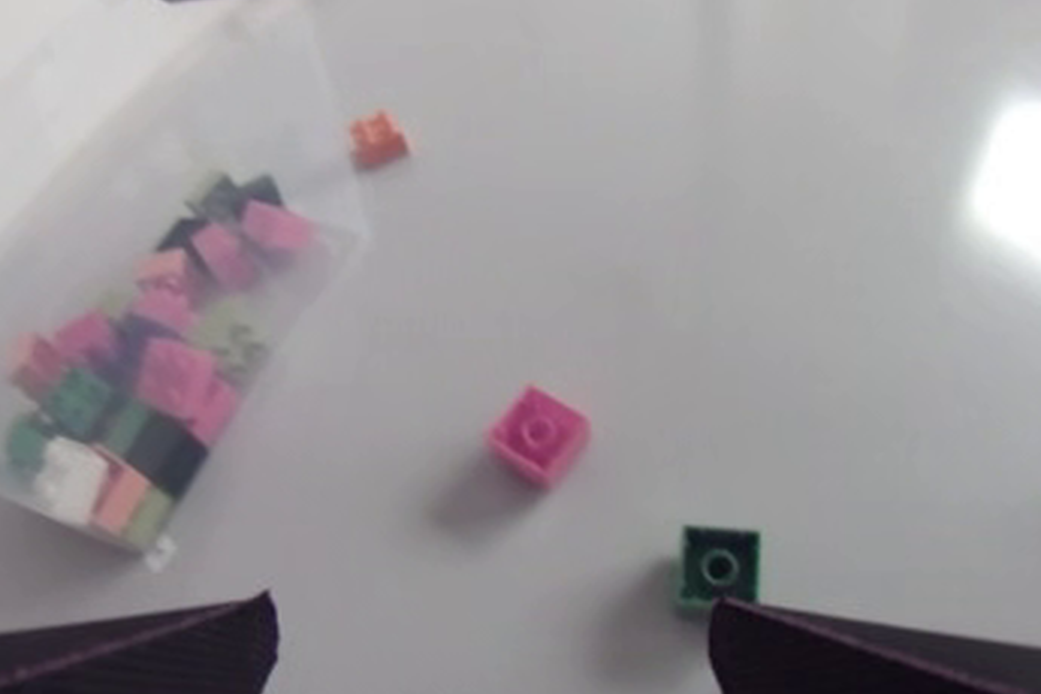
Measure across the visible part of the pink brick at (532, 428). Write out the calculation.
True size ≈ 3.6 cm
Opposite edges: (510, 410), (572, 462)
Apparent size = √((572 − 510)² + (462 − 410)²) = 81 px
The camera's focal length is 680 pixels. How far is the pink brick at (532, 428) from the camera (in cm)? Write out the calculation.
Distance from the camera = focal length × true size / apparent size = 680 × 3.6 / 81 = 30.2 cm
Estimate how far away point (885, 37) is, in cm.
41.7
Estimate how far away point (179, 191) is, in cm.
24.4
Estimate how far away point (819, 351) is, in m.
0.30
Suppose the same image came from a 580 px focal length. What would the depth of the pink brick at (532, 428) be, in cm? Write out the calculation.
Distance from the camera = focal length × true size / apparent size = 580 × 3.6 / 81 = 25.8 cm
